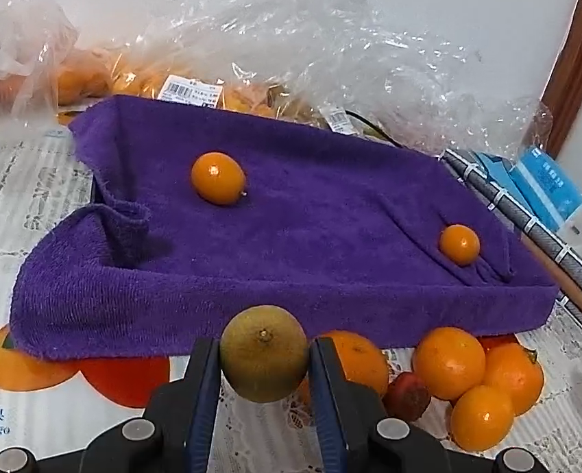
Which object lies further away from the lens, pixel <552, 254> or pixel <230, 352>?
pixel <552, 254>
Depth to pixel <124, 388>, please. Measure in cm. A rough figure will do.
approx. 15 cm
From the camera's point of view, which is nearer: pixel <436, 32> or pixel <521, 304>?
pixel <521, 304>
Pixel <374, 143> vs pixel <492, 96>: is the first one nearer the camera? Answer yes or no.
yes
How far apart are pixel <124, 388> and pixel <492, 96> in real space, point to point? Measure in cm. A rough figure will do.
approx. 68 cm
